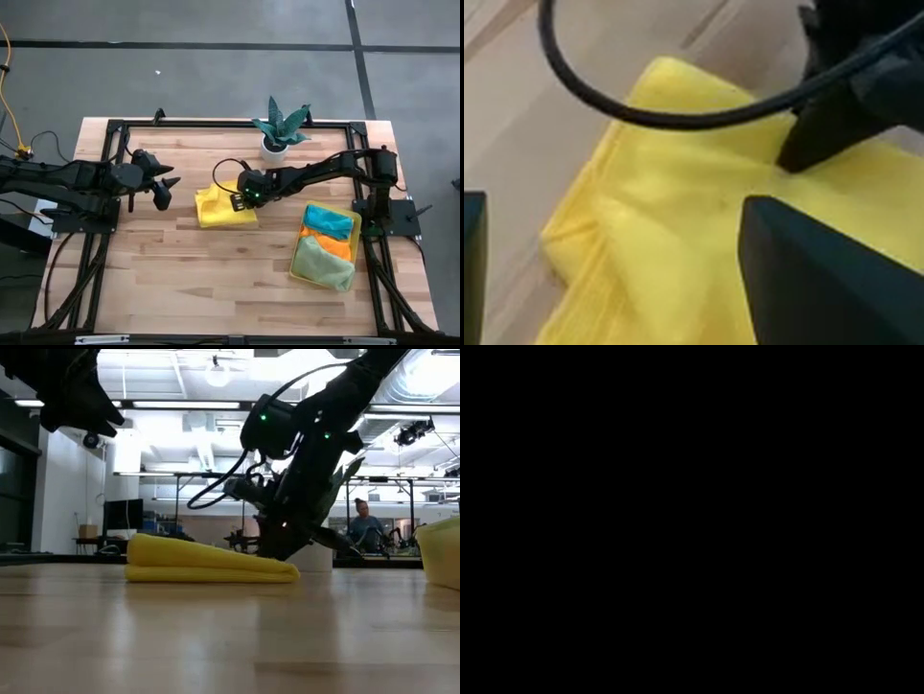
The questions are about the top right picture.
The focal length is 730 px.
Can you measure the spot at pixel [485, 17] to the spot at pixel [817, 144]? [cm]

20 cm

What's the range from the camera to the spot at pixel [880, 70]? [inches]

11 in

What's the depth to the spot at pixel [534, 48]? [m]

0.40 m

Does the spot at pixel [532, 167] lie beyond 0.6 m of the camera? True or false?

false

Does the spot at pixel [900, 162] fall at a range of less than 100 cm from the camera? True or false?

true

